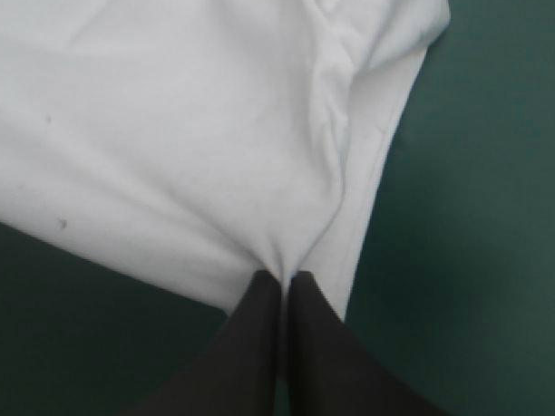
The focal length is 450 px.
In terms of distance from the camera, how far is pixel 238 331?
88mm

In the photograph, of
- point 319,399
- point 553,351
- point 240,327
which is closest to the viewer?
point 319,399

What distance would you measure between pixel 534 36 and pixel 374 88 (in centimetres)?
6.1

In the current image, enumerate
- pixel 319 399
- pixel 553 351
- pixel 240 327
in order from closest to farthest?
1. pixel 319 399
2. pixel 240 327
3. pixel 553 351

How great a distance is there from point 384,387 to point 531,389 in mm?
131

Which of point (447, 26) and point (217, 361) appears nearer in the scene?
point (217, 361)

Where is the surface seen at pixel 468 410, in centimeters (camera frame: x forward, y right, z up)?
(17.5, 7.2, -7.6)

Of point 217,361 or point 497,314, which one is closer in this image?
point 217,361

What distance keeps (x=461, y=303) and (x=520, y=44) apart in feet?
0.327

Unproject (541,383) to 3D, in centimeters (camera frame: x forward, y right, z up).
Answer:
(16.8, 9.7, -6.4)

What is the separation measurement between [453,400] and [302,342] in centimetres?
11.9

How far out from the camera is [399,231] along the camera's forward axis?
0.178 m

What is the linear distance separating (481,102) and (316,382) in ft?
0.454

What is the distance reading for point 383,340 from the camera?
0.595 ft

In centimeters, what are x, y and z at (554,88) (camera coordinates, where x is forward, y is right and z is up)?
(16.4, 10.2, 4.4)

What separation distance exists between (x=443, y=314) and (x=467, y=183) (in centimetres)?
5.1

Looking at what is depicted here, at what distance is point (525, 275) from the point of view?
168 millimetres

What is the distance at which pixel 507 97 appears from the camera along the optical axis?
0.550 feet

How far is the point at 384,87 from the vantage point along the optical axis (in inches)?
6.81

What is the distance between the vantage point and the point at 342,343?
0.085m

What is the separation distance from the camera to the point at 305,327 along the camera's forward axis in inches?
3.55

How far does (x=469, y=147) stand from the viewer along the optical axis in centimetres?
17.1
